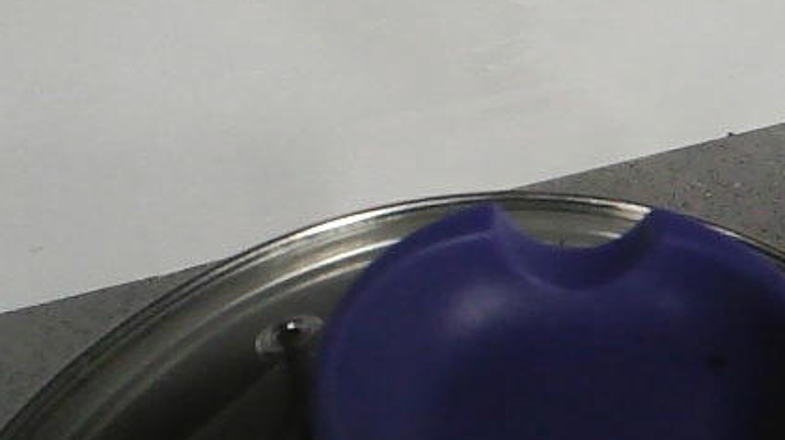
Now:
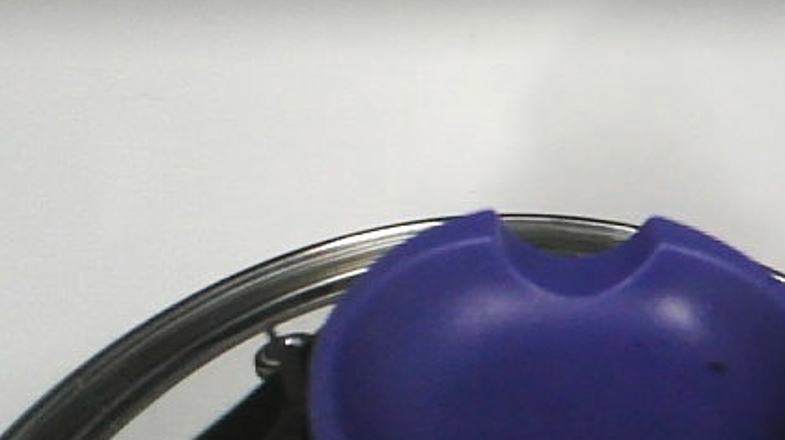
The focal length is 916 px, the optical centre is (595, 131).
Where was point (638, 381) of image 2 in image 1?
moved
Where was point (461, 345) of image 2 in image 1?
moved
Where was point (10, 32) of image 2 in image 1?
out of view
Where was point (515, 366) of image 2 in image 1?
moved
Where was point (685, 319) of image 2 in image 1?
moved
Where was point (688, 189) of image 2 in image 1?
out of view
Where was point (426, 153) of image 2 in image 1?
out of view
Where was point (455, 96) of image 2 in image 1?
out of view
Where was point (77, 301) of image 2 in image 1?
out of view
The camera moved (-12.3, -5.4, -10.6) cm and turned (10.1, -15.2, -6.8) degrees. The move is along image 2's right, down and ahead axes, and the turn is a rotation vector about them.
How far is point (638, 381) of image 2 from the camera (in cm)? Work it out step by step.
In image 1: it moved, so can't triangulate
Estimated depth ≈ 11.3 cm
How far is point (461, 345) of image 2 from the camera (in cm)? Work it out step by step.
In image 1: it moved, so can't triangulate
Estimated depth ≈ 11.2 cm
